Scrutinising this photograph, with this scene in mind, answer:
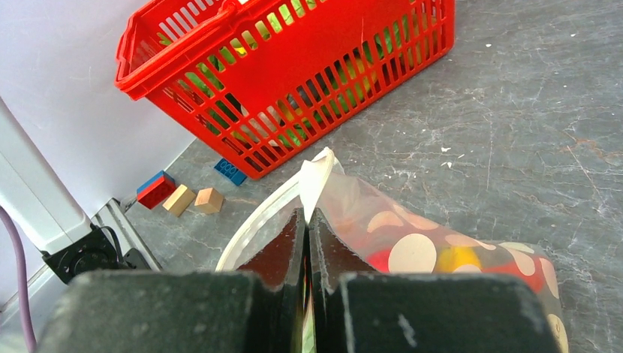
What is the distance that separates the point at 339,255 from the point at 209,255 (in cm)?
42.4

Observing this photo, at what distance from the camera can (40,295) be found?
0.599 metres

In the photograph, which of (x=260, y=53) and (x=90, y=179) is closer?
(x=260, y=53)

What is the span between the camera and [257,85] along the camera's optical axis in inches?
15.92

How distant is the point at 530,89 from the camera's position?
0.401 meters

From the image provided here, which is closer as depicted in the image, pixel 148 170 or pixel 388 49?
pixel 388 49

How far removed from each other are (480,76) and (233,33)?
0.336m

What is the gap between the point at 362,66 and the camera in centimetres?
46.0

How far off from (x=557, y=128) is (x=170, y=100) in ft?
1.426

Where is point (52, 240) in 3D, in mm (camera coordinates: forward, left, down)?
(370, 300, 74)

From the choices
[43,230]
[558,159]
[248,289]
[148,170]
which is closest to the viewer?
[248,289]

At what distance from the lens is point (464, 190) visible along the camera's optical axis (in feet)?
1.182

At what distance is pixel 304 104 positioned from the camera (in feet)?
1.478

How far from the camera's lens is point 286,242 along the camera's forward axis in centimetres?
10.0

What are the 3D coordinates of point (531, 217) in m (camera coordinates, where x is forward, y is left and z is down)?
(0.313, -0.213, 0.040)

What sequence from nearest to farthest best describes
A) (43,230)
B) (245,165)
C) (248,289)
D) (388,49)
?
(248,289), (43,230), (388,49), (245,165)

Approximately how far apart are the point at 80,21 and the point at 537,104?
73.0 cm

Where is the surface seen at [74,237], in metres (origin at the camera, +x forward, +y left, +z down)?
(0.386, 0.285, 0.074)

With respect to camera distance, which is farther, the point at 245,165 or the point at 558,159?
the point at 245,165

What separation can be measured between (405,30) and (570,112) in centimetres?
22.1

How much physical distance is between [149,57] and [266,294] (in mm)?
537

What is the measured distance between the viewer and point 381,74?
1.544 feet

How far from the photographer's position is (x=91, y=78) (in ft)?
2.001
